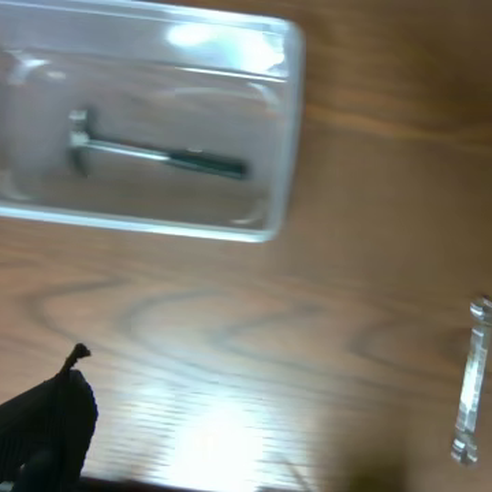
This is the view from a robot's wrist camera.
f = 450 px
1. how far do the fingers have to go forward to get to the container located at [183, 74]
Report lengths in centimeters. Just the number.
42
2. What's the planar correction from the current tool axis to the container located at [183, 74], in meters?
0.13 left, then 0.04 up
